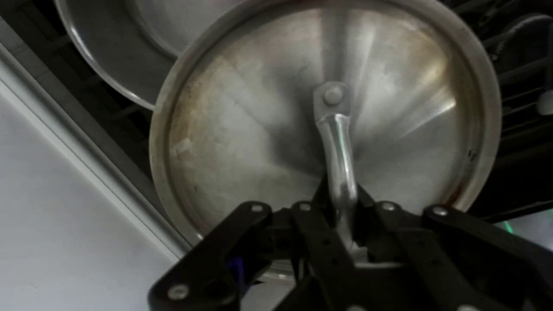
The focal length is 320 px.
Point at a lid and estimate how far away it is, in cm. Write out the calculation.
Position in the image: (255, 129)
Edge pixels: (151, 130), (498, 89)
Span in pixels = √((498 - 151)² + (130 - 89)²) = 349 px
True span ≈ 17.5 cm
Distance from the camera = focal length · true span / span in pixels = 320 · 17.5 / 349 = 16.0 cm
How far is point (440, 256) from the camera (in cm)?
9.1
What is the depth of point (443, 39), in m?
0.15
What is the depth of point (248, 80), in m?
0.15
